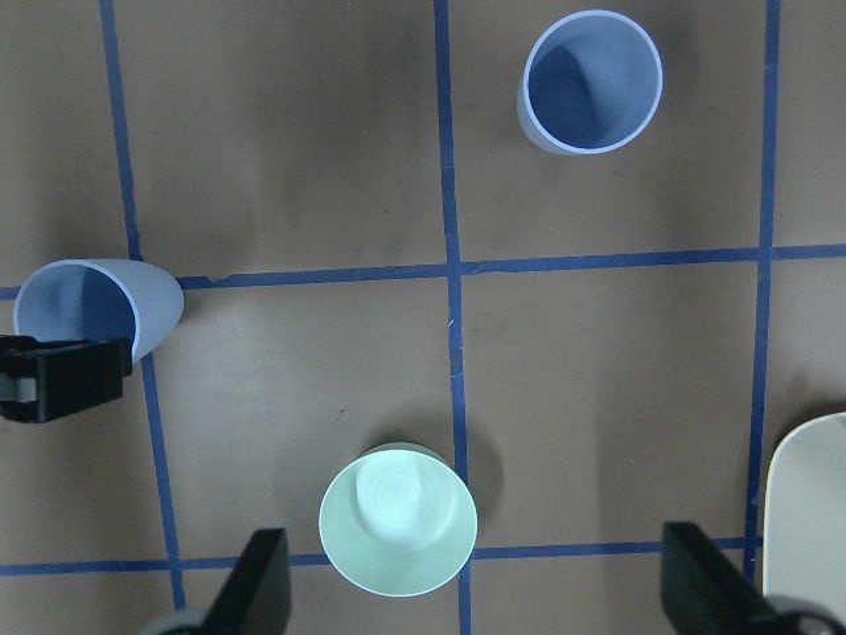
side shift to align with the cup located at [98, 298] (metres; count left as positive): 0.252
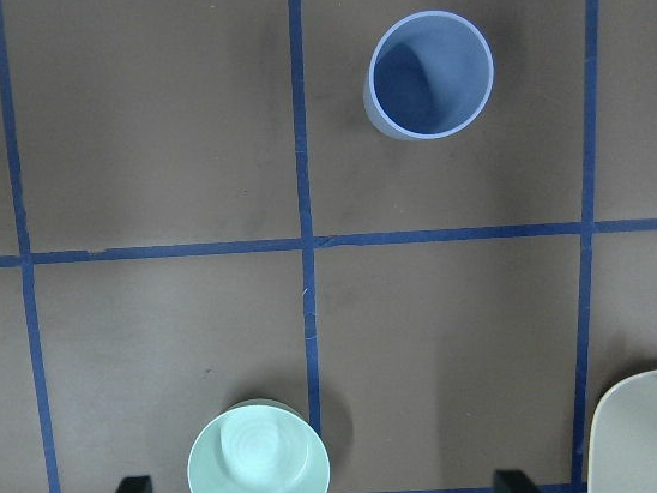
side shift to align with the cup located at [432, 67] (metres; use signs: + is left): -0.102
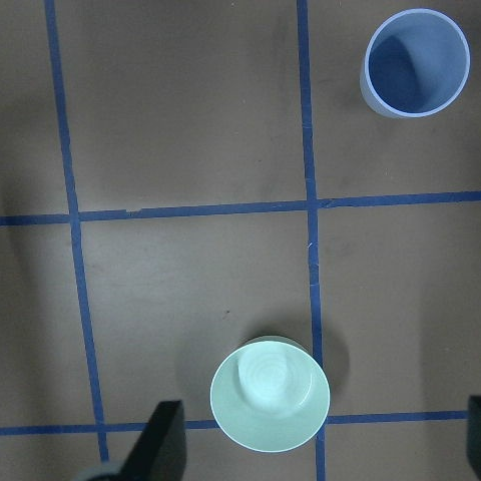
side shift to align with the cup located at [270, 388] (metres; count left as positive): 0.035
